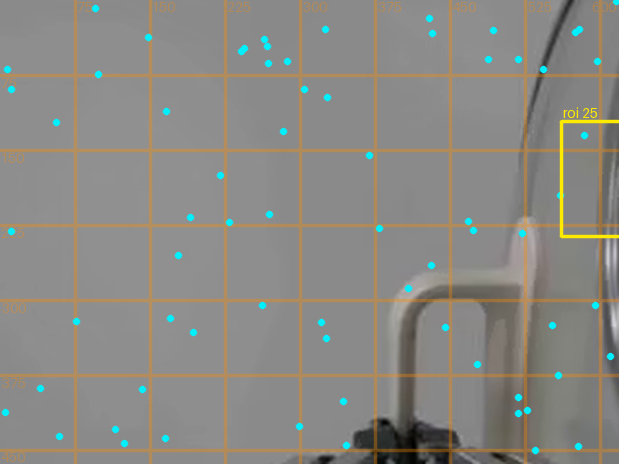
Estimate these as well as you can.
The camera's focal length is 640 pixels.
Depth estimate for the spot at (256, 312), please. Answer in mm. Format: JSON {"value_mm": 616}
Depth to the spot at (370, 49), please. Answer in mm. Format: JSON {"value_mm": 577}
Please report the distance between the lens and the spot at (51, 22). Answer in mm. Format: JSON {"value_mm": 605}
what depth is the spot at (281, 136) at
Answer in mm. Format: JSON {"value_mm": 592}
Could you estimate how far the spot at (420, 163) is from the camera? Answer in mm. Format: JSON {"value_mm": 584}
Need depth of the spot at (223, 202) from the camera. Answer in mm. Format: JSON {"value_mm": 603}
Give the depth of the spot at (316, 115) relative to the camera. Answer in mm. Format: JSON {"value_mm": 587}
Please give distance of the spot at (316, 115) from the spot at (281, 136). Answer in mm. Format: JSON {"value_mm": 37}
